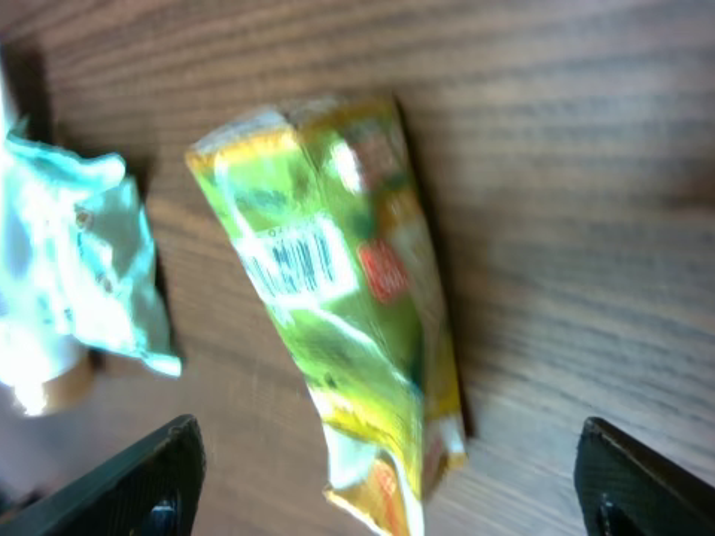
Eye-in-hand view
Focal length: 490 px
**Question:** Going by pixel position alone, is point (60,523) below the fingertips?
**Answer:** yes

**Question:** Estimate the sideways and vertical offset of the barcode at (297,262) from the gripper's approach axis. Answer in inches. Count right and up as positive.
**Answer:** -0.9, 0.8

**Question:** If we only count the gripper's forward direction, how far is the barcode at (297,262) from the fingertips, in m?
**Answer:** 0.039

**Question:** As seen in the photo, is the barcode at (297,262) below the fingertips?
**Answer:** no

